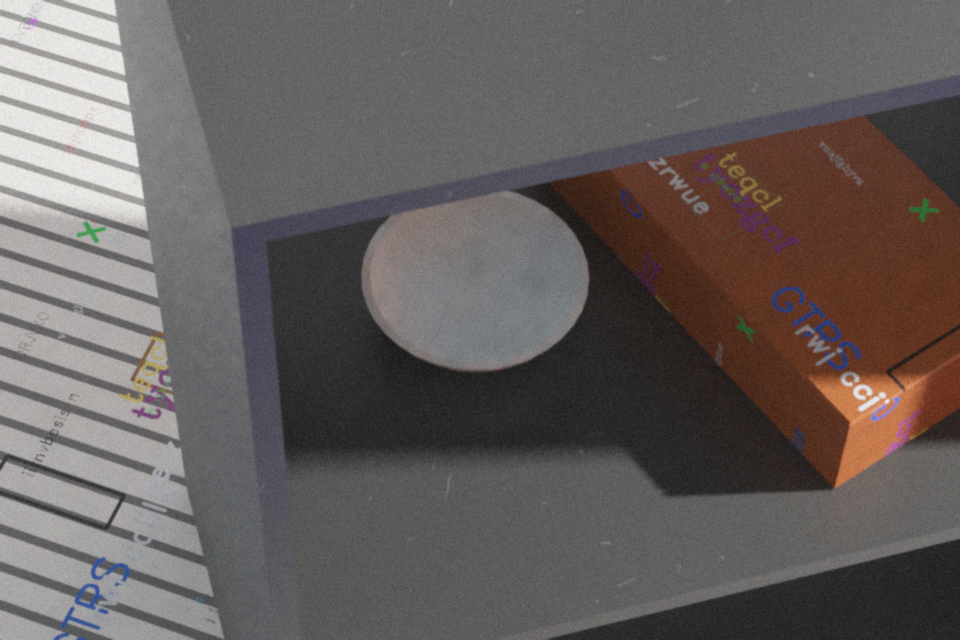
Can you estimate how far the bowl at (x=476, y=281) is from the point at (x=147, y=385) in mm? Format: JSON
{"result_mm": 313}
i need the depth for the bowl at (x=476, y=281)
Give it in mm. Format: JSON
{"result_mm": 877}
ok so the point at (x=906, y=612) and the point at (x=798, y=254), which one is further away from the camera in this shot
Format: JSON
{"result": "point at (x=906, y=612)"}
